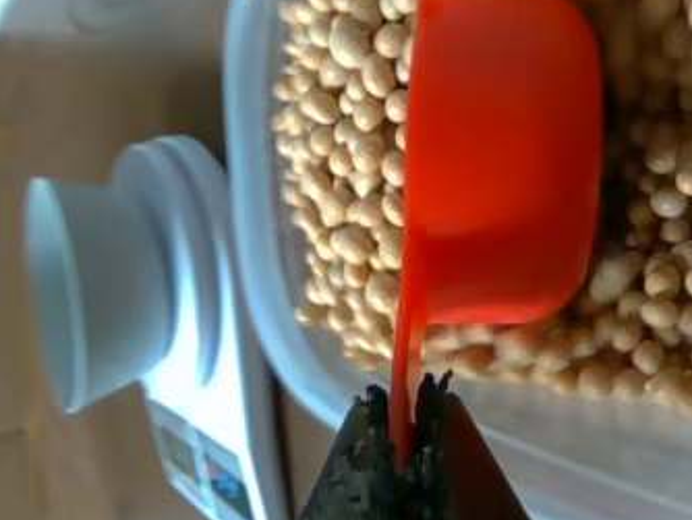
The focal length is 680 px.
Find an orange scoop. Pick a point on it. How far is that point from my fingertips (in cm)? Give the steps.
Where the fingertips would meet: pixel (385, 458), depth ~ 9.5 cm
Orange scoop: pixel (502, 187), depth ~ 10.0 cm
Forward = object depth - fingertip depth = 10.0 - 9.5 = 0.5 cm
Right of the fingertips ~ 1.7 cm
Down from the fingertips ~ -3.8 cm
Straight-line distance = sqrt(forward**2 + right**2 + down**2) = sqrt(0.5**2 + 1.7**2 + (-3.8)**2) = 4.2 cm
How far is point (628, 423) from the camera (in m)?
0.108
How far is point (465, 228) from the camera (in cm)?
10.0
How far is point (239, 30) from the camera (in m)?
0.165
